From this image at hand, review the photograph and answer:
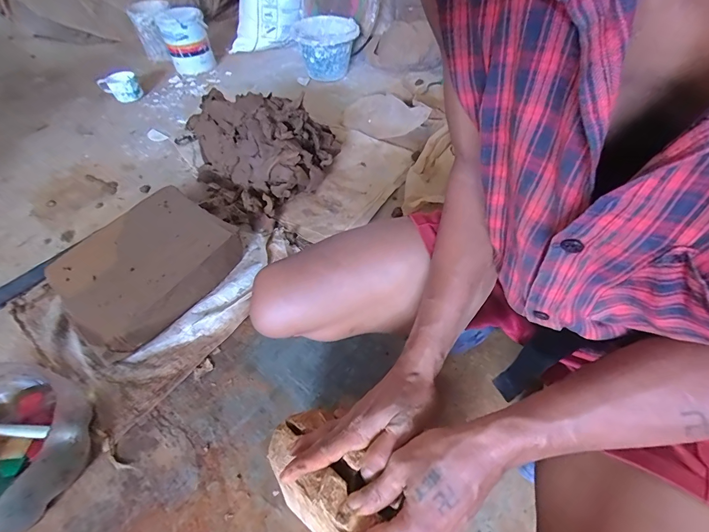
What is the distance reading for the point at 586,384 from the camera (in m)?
0.27

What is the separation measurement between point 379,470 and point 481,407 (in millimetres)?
373

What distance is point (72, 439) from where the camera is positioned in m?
0.52

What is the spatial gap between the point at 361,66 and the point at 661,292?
1.44 meters

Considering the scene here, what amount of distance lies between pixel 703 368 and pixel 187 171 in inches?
44.89

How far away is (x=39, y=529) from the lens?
51.3 cm

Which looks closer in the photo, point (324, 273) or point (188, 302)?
point (324, 273)

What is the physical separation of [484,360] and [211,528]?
1.755 ft

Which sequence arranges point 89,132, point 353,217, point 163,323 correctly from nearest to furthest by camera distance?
point 163,323 < point 353,217 < point 89,132

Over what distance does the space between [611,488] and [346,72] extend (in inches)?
57.19

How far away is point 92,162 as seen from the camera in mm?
1091

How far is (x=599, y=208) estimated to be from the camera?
18.6 centimetres

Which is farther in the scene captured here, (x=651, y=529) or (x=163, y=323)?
(x=163, y=323)

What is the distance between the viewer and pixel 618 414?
262 mm

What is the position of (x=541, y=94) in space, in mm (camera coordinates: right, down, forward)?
(112, -103, 207)

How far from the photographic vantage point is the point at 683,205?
174mm

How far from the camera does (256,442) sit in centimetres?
58.6

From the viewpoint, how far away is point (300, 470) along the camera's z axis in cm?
34.1

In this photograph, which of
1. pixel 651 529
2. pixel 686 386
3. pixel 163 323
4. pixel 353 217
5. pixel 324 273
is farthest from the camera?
pixel 353 217

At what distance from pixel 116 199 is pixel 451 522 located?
1090 millimetres

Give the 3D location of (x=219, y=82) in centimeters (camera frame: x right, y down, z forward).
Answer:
(-54.2, -73.8, 138.5)

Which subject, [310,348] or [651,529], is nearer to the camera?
[651,529]

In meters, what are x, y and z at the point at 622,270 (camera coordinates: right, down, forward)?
(0.174, 0.003, 0.224)
